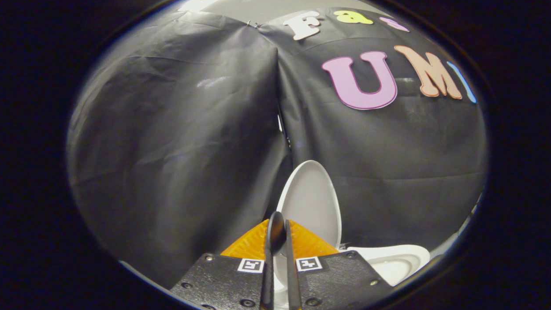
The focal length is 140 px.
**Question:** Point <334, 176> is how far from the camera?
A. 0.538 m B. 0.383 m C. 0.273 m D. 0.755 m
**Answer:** A.

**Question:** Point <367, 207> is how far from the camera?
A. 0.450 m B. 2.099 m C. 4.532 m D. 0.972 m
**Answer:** A.

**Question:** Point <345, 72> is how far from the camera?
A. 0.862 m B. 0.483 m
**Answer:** B.

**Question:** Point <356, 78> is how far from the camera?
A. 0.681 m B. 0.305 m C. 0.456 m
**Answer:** C.

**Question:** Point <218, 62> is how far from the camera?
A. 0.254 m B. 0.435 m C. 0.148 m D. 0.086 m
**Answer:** B.

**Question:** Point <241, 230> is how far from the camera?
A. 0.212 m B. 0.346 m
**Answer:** B.

